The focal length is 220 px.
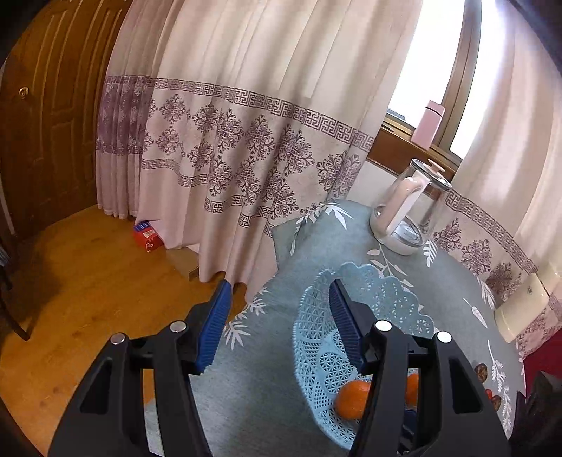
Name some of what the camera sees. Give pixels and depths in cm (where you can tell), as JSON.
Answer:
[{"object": "panelled brown door", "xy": [46, 116]}, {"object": "wood-framed window", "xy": [453, 70]}, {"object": "red box", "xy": [146, 236], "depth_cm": 105.9}, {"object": "wooden floor", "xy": [81, 281]}, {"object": "pink bottle", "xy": [427, 123], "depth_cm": 48.2}]

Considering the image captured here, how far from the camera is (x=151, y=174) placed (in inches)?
36.92

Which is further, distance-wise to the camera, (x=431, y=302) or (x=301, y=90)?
(x=301, y=90)

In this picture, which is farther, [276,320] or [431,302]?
[431,302]

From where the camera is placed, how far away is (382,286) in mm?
251

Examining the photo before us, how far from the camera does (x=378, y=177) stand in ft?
2.04

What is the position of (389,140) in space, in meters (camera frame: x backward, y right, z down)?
(-0.551, 0.332, -0.272)

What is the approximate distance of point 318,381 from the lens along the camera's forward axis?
0.558 ft

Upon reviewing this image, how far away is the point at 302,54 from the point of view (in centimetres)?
46.7

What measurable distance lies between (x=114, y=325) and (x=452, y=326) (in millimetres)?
1156

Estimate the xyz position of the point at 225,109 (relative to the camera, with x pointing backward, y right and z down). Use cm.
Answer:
(-62.1, -17.6, -39.8)

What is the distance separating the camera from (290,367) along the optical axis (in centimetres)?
18.1

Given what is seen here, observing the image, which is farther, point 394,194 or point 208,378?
point 394,194

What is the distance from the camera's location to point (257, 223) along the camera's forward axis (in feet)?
2.67

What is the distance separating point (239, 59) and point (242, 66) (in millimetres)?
112

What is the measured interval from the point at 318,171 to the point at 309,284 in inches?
16.91

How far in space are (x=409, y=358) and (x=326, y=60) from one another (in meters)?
0.67

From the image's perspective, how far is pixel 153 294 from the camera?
2.908 feet
